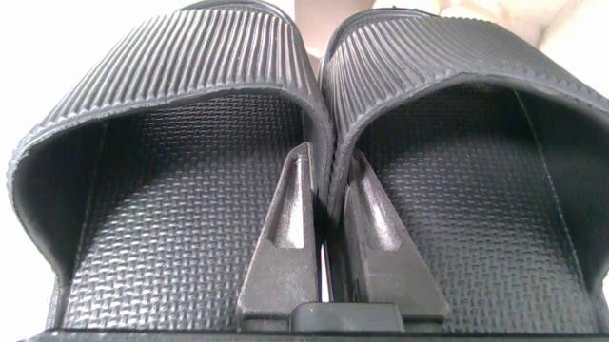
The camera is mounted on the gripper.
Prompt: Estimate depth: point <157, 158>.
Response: Around 6.7 inches.

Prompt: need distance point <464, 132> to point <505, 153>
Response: Around 1.0 inches.

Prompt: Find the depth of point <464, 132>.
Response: Around 7.2 inches.

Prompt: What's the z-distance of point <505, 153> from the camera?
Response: Around 6.7 inches.

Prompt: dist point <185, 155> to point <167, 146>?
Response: Around 0.4 inches.

